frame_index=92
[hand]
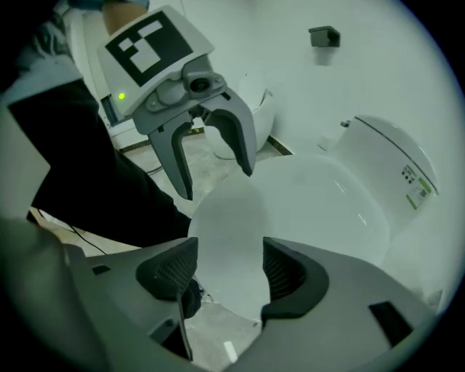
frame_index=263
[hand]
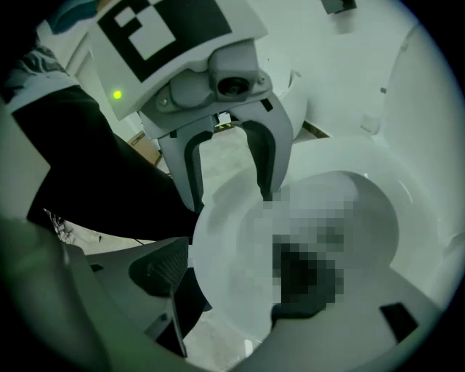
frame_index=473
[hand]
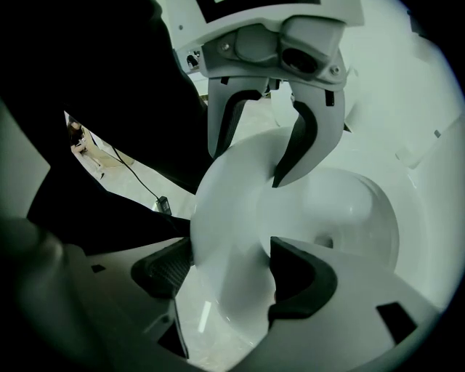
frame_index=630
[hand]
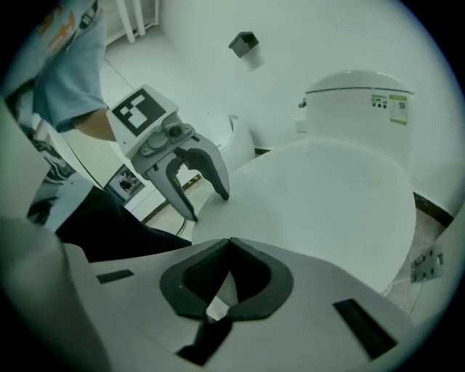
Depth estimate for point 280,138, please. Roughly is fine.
923 mm.
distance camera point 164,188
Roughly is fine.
131 mm.
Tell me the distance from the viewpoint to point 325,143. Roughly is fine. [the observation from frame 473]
71 mm.
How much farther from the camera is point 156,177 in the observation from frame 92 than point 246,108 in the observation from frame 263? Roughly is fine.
783 mm.
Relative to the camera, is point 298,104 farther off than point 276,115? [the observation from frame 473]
No.
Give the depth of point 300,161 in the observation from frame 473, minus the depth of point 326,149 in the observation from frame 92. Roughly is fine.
-532 mm.
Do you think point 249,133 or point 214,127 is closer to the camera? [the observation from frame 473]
Point 214,127.
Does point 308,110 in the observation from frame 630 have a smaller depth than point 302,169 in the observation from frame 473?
No.
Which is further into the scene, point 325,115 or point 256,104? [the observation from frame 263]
Point 325,115.
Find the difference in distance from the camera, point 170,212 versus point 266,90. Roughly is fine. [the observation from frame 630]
667 mm.
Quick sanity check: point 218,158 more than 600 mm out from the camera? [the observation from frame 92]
Yes.
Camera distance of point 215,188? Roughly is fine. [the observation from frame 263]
804 mm.
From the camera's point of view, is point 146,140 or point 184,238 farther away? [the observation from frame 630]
Point 184,238.
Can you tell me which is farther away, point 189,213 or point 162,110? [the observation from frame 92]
Point 189,213.
